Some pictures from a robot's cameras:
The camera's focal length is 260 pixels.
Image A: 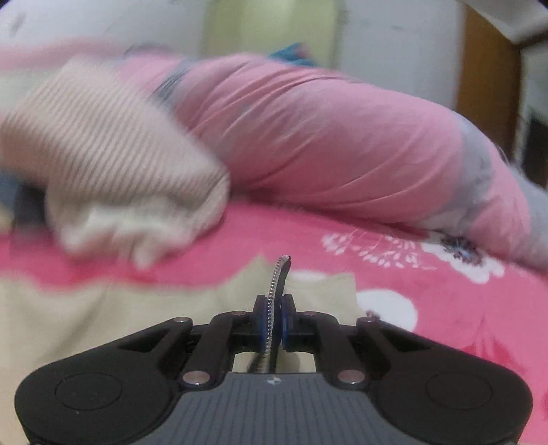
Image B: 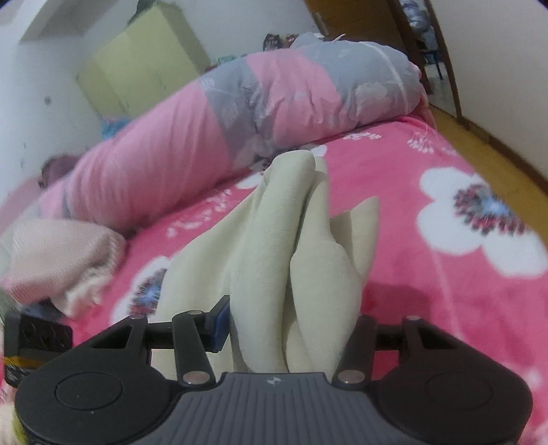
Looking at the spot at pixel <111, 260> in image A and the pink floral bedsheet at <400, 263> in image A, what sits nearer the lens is the spot at pixel <111, 260> in image A.
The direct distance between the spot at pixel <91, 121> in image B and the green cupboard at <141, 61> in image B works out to 72.0 centimeters.
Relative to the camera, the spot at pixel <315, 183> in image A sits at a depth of 47.1 centimeters.
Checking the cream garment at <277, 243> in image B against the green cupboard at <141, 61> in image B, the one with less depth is the cream garment.
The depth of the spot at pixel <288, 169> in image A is 46.9 centimeters.
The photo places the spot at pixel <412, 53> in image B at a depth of 167.3 centimeters.
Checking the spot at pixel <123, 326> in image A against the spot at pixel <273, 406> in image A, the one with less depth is the spot at pixel <273, 406> in image A.
